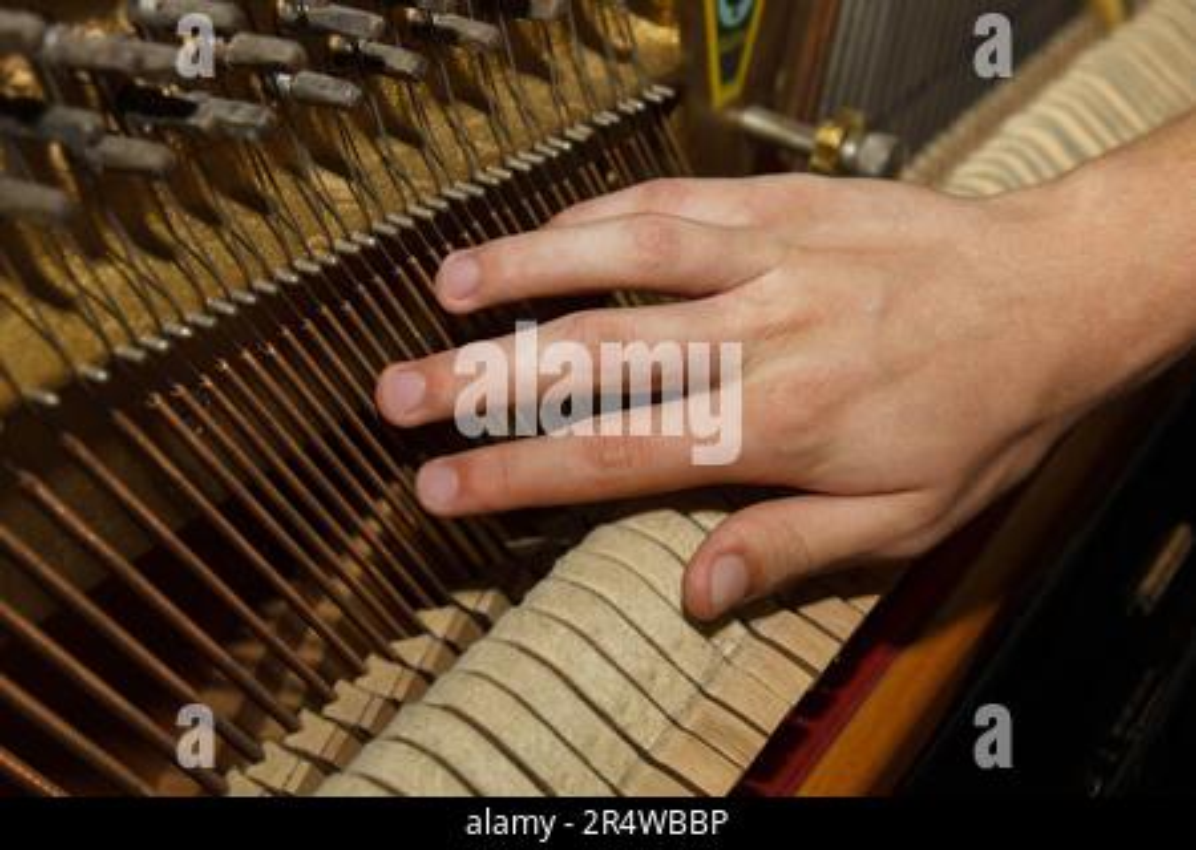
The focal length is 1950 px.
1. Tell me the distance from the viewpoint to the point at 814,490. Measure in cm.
60.1 centimeters
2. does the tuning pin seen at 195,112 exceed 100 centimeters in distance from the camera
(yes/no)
no
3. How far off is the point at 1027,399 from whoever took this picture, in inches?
24.5 inches
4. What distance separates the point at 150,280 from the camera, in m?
0.538 meters
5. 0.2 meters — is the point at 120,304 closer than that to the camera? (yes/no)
no
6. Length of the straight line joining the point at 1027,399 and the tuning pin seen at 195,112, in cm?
27.6 centimeters
